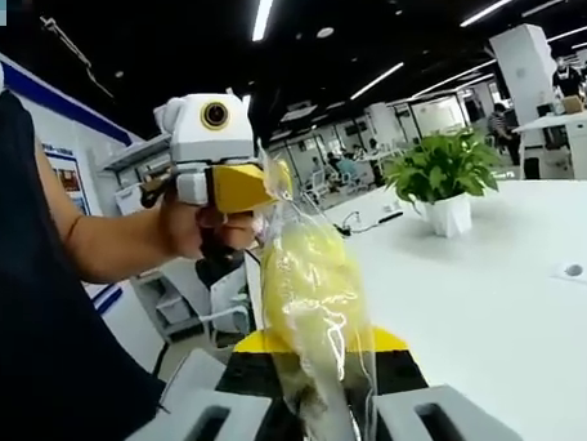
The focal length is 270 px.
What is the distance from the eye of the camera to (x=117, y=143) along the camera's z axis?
2.761 meters

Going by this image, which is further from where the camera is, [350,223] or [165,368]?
[165,368]

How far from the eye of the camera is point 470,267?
0.539 m

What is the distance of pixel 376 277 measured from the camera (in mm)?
713

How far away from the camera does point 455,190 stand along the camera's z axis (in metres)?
0.670

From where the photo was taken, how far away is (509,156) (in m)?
3.243

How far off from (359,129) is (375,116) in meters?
0.445

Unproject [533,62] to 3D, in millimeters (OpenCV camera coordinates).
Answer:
(4350, -2891, 2833)

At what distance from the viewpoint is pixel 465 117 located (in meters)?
4.470

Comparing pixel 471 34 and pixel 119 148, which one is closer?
pixel 119 148

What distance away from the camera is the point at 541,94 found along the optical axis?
2.982 meters

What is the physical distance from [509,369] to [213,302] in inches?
54.45

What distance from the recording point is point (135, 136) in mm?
3513

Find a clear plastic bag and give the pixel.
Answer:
(305, 288)

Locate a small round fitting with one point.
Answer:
(572, 268)

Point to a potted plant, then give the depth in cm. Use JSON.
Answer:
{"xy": [440, 177], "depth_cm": 63.6}

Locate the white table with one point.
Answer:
(578, 352)

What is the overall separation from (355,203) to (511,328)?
148.9cm

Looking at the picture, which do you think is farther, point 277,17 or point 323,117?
point 323,117

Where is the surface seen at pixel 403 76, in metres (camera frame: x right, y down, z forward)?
(2.328, -3.112, 4.923)

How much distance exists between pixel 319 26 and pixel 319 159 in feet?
10.069
